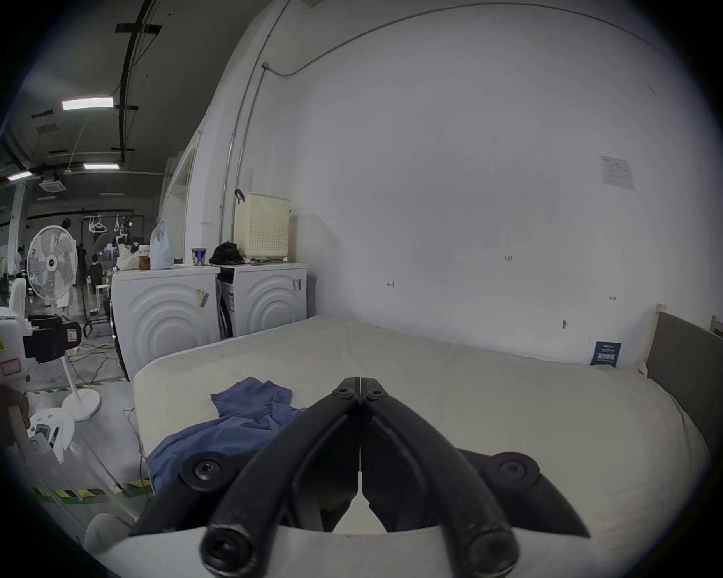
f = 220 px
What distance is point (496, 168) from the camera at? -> 880mm.
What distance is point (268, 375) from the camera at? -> 666mm.
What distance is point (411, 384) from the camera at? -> 672mm.
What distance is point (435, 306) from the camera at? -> 1152mm.
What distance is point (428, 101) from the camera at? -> 1006mm.
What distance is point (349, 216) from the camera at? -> 1437mm.
